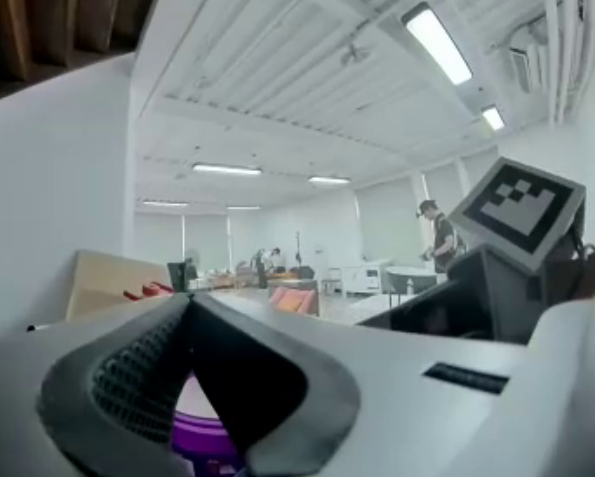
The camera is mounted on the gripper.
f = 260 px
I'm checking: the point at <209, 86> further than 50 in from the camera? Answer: Yes
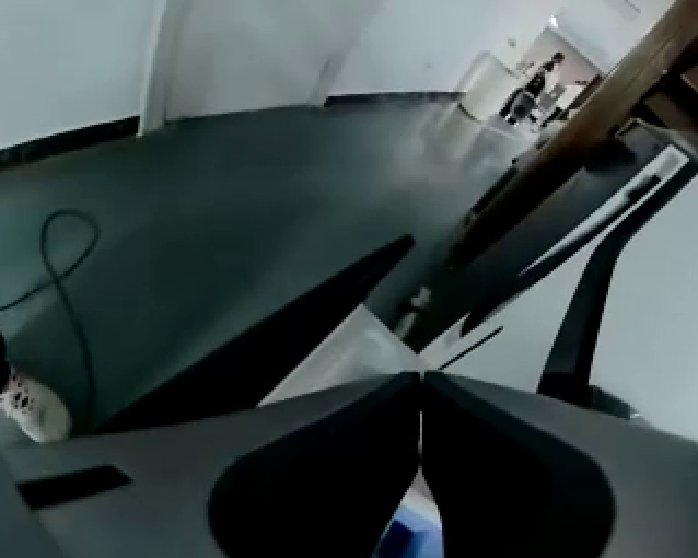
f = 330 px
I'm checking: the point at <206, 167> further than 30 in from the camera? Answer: Yes
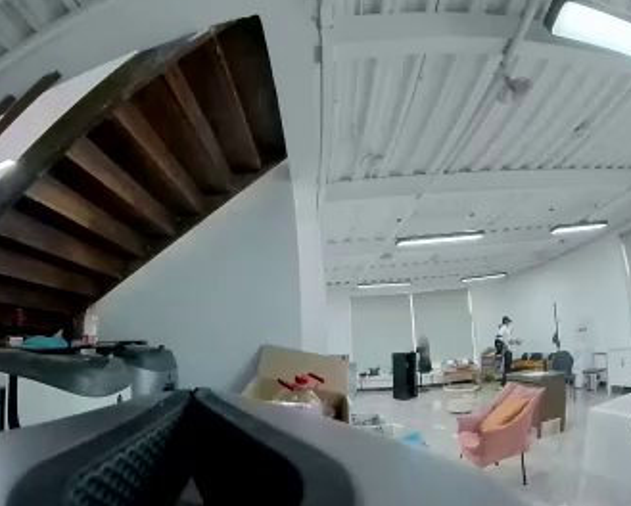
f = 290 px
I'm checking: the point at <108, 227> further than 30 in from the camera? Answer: Yes
